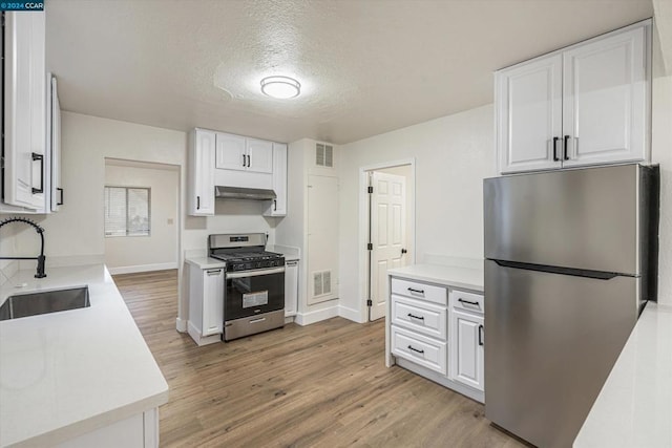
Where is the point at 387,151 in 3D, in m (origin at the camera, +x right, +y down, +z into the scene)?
(0.63, -0.87, 3.78)

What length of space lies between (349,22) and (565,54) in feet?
4.37

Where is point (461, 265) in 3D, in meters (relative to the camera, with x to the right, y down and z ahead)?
(1.22, 0.41, 3.04)

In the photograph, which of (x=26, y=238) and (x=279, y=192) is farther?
(x=279, y=192)

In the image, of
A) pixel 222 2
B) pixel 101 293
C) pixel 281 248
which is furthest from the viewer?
pixel 281 248

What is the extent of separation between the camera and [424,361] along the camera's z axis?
105 inches

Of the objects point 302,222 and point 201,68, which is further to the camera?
point 302,222

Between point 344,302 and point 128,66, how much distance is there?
3495 millimetres

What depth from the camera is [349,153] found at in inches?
170

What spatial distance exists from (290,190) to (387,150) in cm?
142

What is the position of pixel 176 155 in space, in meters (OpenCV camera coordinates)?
(-1.87, -0.80, 3.70)

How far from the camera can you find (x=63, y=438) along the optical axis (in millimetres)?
696

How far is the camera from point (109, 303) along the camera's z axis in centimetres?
168

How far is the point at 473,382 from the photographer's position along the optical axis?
234 centimetres

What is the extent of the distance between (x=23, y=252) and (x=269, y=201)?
97.1 inches

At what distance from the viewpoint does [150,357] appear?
1.06 meters

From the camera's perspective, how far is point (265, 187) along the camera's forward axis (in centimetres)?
416

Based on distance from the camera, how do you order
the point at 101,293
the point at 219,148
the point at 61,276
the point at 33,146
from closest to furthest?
the point at 33,146 → the point at 101,293 → the point at 61,276 → the point at 219,148

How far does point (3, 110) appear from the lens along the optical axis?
86cm

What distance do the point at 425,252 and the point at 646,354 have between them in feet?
7.67

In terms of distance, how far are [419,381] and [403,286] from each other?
81 cm

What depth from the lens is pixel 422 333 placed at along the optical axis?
2.68m

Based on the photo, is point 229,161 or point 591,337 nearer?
point 591,337
